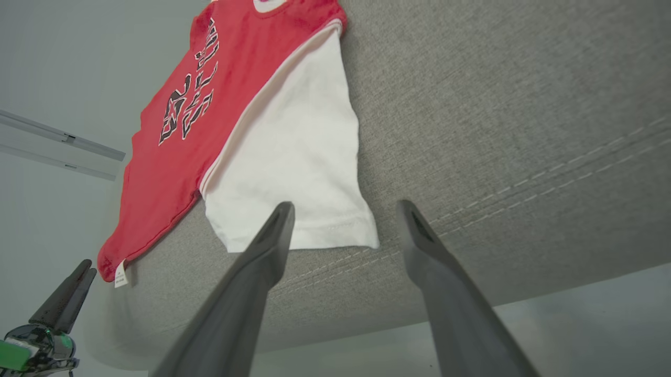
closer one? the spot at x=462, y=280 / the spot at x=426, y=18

The spot at x=462, y=280

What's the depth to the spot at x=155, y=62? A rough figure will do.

Approximately 0.75m

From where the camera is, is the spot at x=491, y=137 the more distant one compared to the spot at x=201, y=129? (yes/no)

No

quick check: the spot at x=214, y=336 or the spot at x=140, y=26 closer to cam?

The spot at x=214, y=336

